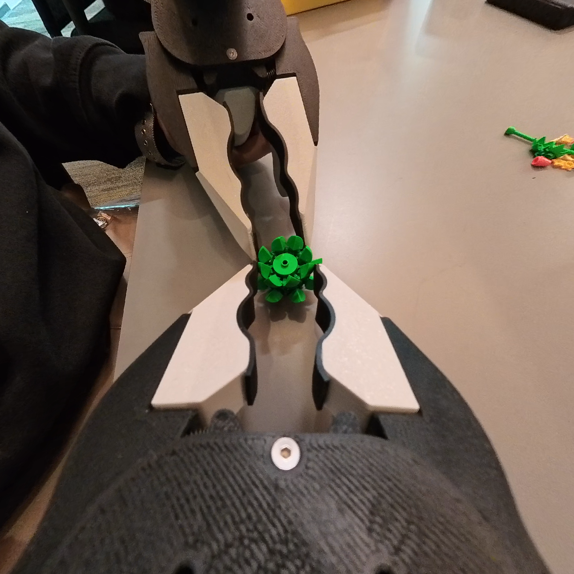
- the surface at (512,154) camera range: 22.6 cm
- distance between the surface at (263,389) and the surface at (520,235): 22.5 cm
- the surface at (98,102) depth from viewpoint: 22.6 cm
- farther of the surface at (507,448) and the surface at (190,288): the surface at (190,288)
